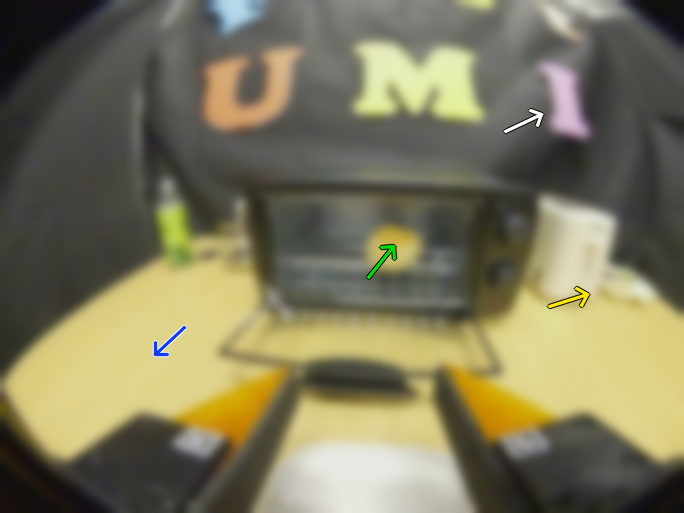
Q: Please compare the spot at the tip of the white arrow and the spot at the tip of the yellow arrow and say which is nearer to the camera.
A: It's the spot at the tip of the yellow arrow.
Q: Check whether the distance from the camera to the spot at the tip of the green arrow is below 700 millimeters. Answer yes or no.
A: Yes
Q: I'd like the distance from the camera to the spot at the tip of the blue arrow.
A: I'd estimate 286 millimeters.
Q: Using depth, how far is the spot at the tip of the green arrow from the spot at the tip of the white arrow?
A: Straight line: 719 millimeters.
